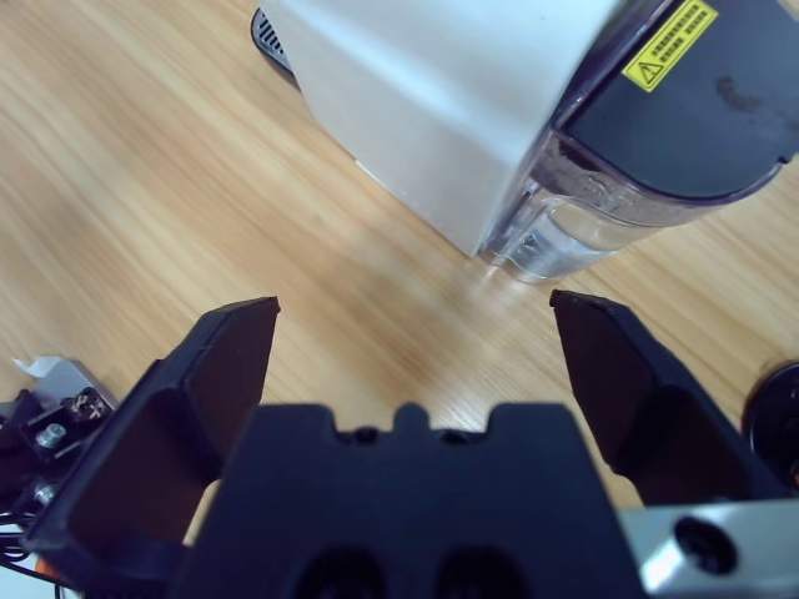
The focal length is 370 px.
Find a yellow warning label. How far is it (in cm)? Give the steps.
Location: (672, 46)
Endpoints: (656, 31), (683, 54)
Size in the image = √((683 − 656)² + (54 − 31)²) = 35 px
Physical size ≈ 1.2 cm
Depth = focal length × physical size / size in the image = 370 × 1.2 / 35 = 12.7 cm
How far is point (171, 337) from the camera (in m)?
0.29
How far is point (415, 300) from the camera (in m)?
0.29
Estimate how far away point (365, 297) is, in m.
0.29
